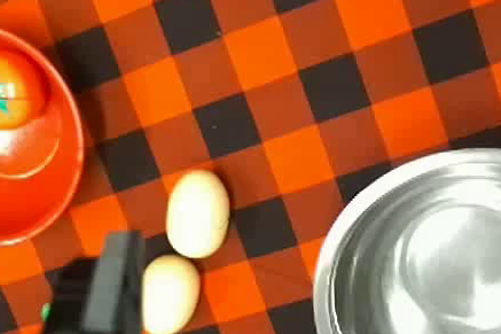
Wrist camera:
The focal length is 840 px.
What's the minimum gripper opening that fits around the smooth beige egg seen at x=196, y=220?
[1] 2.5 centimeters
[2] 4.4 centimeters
2
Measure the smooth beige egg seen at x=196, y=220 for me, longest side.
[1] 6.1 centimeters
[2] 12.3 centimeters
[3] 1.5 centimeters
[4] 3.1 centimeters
1
